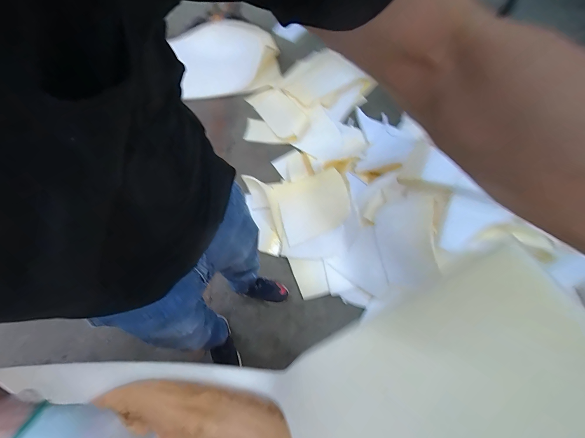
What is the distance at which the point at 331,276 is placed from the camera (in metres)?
1.28

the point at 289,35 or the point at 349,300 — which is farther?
the point at 289,35

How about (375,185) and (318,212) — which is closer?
(375,185)

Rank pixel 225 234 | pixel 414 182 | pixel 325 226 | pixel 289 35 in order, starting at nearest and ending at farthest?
1. pixel 225 234
2. pixel 414 182
3. pixel 325 226
4. pixel 289 35

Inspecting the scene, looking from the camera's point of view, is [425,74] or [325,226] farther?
[325,226]

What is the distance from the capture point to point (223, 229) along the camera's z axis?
544 mm

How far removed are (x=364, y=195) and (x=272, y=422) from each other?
1000mm

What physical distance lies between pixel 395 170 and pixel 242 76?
4.720ft

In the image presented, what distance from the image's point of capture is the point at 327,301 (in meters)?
1.25

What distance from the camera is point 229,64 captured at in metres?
2.04

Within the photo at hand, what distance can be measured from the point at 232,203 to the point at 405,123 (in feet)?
4.63

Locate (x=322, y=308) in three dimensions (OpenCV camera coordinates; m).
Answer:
(0.137, 0.406, 1.244)

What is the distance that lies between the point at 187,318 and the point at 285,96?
154.7 centimetres

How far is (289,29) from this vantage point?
2033 mm

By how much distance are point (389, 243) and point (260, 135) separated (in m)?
1.06

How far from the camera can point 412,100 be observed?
8.13 inches

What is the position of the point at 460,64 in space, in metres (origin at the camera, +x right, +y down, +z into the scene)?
(0.104, -0.095, 0.170)

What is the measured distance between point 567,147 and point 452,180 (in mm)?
983

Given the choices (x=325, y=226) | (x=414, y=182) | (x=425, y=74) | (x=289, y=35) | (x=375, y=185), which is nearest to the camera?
(x=425, y=74)

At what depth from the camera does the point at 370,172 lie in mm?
1372

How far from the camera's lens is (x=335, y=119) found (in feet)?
6.02

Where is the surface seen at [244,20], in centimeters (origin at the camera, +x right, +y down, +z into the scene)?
(-36.8, -151.1, 209.4)

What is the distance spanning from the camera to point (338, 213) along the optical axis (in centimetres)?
133.2
